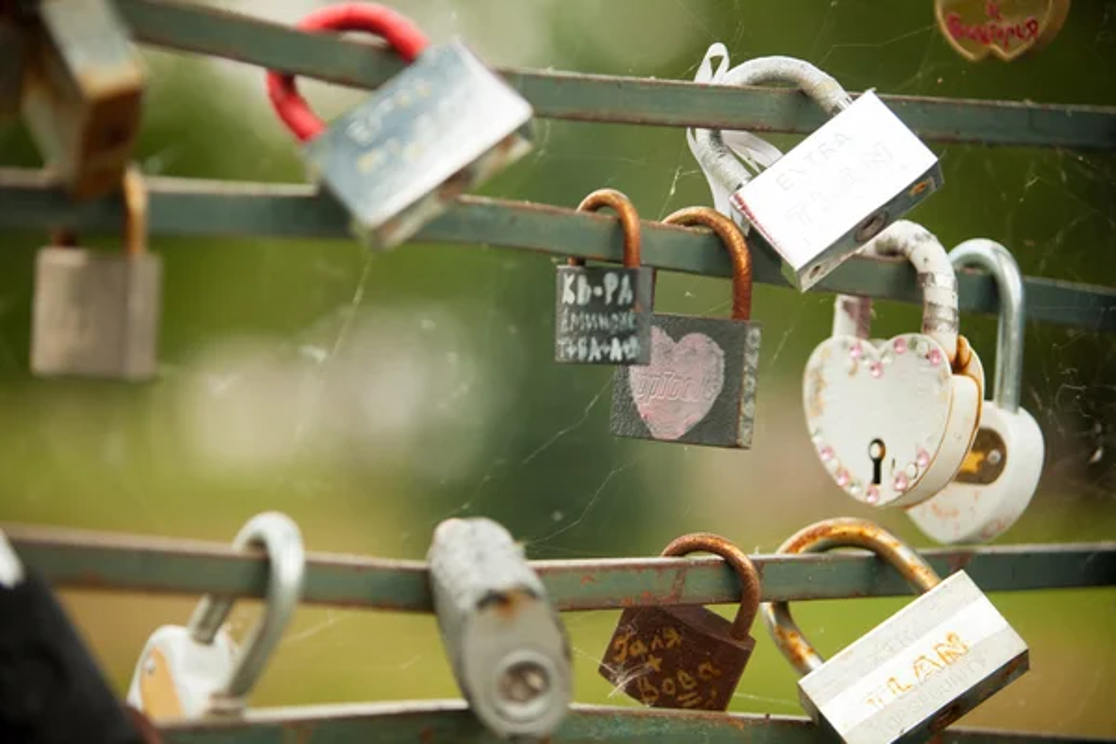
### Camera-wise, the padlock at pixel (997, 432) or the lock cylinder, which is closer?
the lock cylinder

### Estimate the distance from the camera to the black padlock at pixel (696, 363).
approx. 765 mm

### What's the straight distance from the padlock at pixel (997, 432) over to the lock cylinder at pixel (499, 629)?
approx. 257 mm

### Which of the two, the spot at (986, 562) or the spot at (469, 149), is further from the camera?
the spot at (986, 562)

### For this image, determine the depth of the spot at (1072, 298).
approx. 914 mm

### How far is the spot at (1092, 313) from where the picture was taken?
approx. 920 mm

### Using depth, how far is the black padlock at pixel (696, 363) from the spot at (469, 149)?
approx. 147 mm

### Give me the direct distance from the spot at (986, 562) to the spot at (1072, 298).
approx. 116 mm

